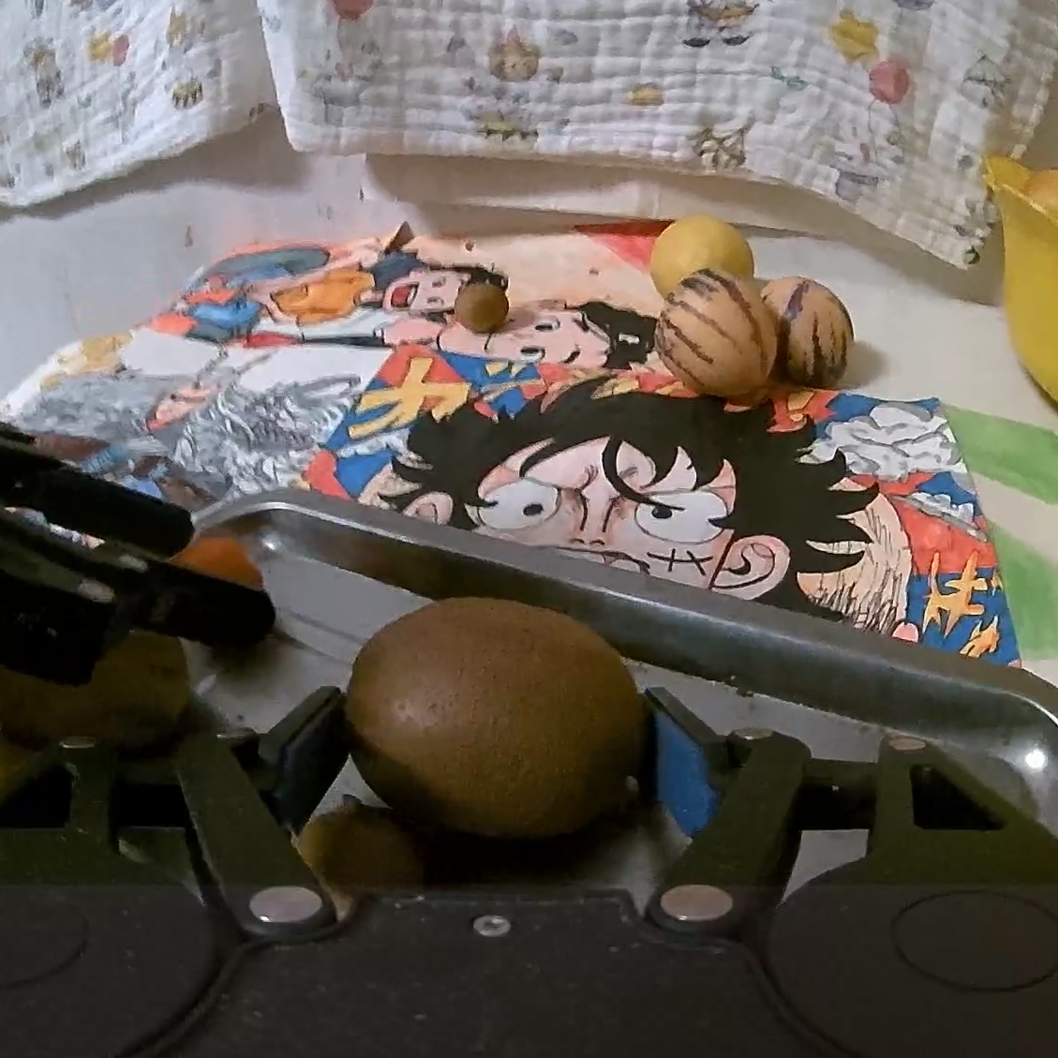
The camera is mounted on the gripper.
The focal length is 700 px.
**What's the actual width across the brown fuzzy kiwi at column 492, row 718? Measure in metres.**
0.055 m

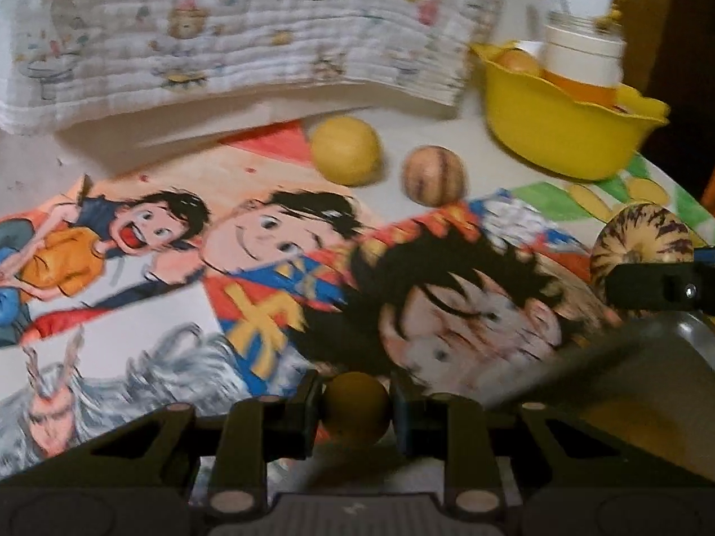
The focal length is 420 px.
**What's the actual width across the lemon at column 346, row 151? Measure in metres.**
0.055 m

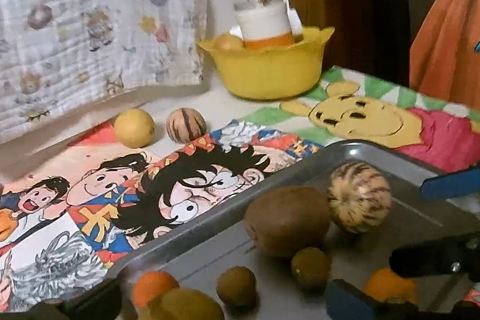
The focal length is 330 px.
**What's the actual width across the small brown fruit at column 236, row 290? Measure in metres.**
0.026 m

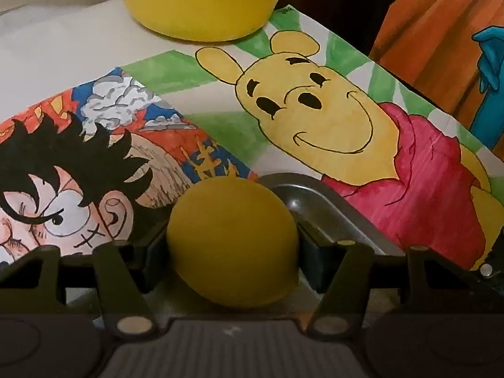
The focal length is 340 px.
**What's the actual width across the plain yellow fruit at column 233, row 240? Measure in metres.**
0.051 m

